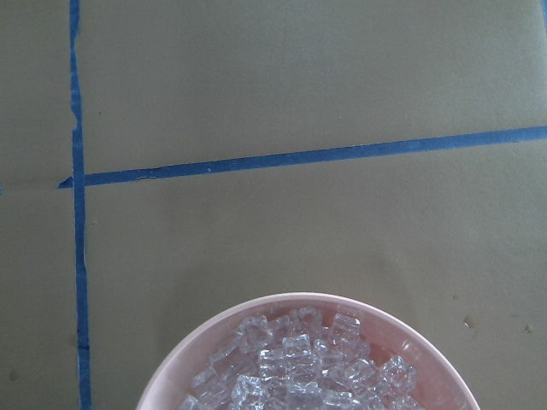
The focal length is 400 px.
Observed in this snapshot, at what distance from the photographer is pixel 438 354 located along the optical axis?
213 millimetres

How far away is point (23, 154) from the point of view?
1.142 ft

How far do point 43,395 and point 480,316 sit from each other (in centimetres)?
36.0

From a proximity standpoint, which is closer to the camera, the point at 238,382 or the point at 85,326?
the point at 238,382

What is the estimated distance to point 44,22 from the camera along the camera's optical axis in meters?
0.358

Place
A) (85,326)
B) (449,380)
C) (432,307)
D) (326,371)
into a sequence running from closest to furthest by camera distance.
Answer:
(449,380)
(326,371)
(432,307)
(85,326)

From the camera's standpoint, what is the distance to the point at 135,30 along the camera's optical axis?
350 mm

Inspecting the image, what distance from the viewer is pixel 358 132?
327 millimetres

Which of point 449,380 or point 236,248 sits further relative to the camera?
point 236,248

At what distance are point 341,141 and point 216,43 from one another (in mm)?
138

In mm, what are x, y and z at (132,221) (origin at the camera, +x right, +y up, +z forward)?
(-120, -15, 335)

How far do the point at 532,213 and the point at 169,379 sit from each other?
0.293 m

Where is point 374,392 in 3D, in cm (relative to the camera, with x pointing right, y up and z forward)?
(6.7, -12.7, 26.5)

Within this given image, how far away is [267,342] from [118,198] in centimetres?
17.5

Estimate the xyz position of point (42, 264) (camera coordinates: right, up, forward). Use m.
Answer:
(-0.199, -0.052, 0.338)

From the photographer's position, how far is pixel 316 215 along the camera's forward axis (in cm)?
32.3

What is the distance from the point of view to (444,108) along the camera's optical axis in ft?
1.060

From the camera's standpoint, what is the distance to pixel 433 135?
1.056 ft

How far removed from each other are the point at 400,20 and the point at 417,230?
0.176m

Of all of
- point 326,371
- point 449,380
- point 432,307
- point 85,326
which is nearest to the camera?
point 449,380

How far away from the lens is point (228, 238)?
0.327 meters

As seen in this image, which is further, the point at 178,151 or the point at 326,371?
the point at 178,151

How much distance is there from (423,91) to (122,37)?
26.5cm
